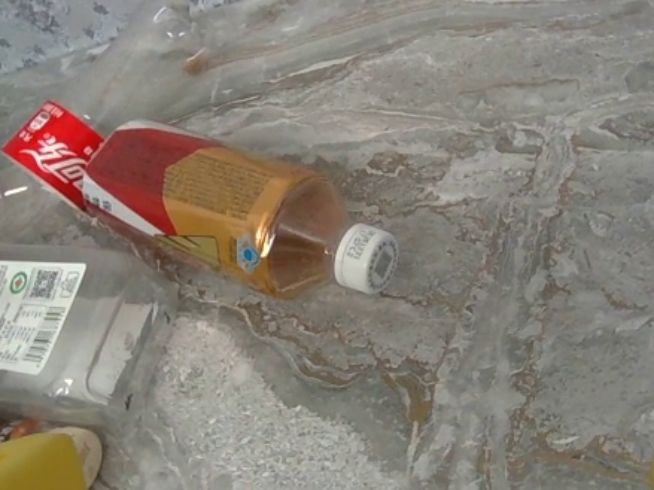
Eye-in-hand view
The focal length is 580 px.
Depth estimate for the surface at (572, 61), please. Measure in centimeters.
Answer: about 32.6 cm
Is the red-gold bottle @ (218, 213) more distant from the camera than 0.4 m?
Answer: no
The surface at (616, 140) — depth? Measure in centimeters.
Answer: about 29.0 cm
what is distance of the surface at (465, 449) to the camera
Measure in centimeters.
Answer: about 24.4 cm
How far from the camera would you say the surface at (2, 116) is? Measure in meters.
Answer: about 0.535 m
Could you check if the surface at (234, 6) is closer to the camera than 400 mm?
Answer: no
